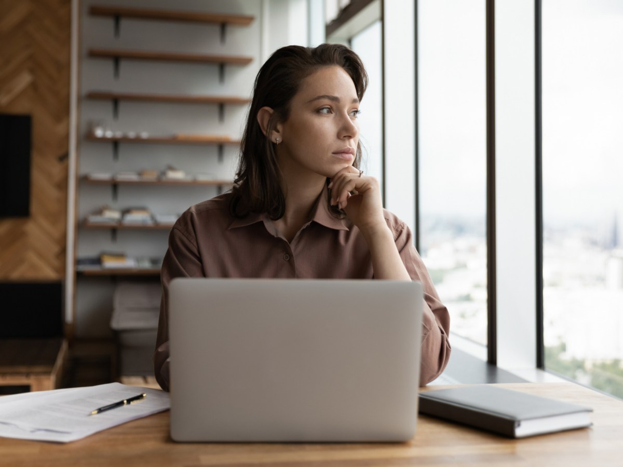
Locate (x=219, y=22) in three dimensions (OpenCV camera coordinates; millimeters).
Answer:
(-773, -1770, 5609)

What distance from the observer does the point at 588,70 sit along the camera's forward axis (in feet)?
7.65

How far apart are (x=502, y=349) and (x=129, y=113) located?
391 cm

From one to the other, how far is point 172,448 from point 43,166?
489cm

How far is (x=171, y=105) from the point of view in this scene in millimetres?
5633

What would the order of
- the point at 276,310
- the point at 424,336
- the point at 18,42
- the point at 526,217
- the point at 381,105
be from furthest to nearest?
the point at 18,42 > the point at 381,105 > the point at 526,217 > the point at 424,336 > the point at 276,310

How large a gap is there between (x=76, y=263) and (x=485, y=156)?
3.62 m

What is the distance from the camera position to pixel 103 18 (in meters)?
5.48

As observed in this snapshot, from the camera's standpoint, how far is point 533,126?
105 inches

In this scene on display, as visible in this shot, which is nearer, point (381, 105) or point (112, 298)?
point (381, 105)

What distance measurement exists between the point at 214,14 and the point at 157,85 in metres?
0.77

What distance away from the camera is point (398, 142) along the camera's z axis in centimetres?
395

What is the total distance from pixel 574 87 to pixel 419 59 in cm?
155

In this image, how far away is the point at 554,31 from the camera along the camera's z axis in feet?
8.41

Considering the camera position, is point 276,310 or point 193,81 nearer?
point 276,310

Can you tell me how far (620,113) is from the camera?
2178 mm

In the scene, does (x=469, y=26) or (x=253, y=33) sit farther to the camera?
(x=253, y=33)

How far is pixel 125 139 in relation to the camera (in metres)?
5.28

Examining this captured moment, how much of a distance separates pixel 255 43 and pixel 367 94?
1.62m

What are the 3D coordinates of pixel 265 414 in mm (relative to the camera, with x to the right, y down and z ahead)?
(-62, 241, 891)

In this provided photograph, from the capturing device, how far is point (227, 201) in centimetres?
174

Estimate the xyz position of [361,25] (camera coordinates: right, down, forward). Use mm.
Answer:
(350, -1454, 4676)

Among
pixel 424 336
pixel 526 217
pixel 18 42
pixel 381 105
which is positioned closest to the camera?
pixel 424 336
